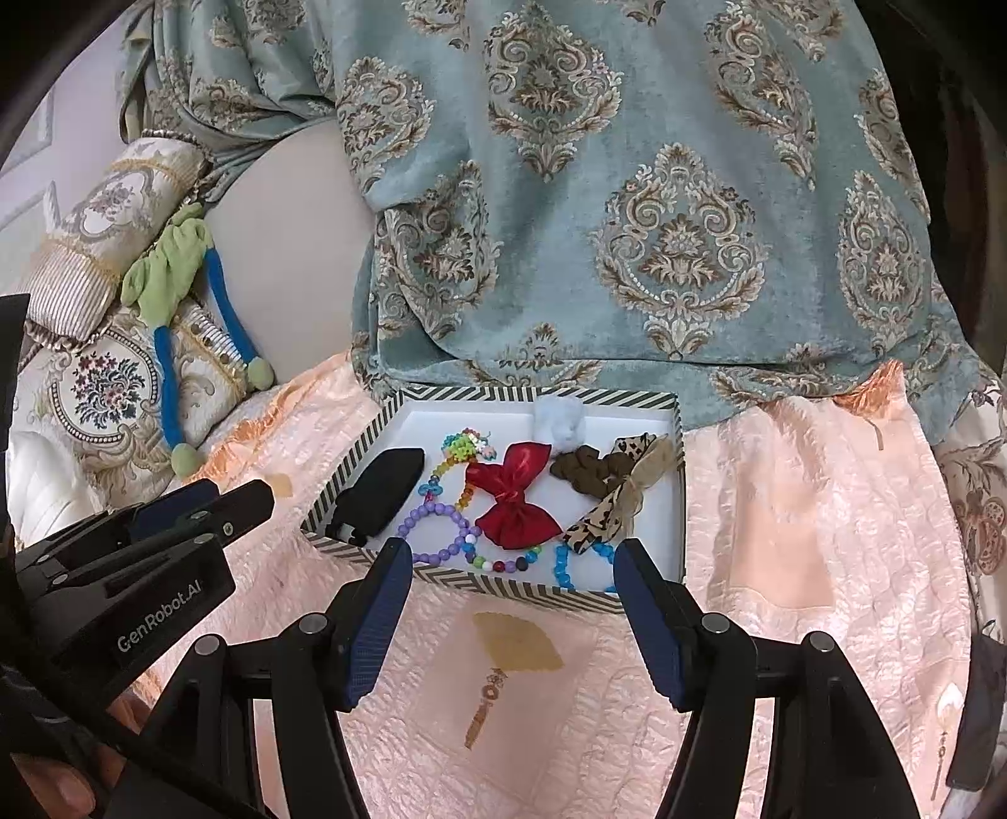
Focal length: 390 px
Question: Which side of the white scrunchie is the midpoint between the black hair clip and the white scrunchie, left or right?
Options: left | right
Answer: left

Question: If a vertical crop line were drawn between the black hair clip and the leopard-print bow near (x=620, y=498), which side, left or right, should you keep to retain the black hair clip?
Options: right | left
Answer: left

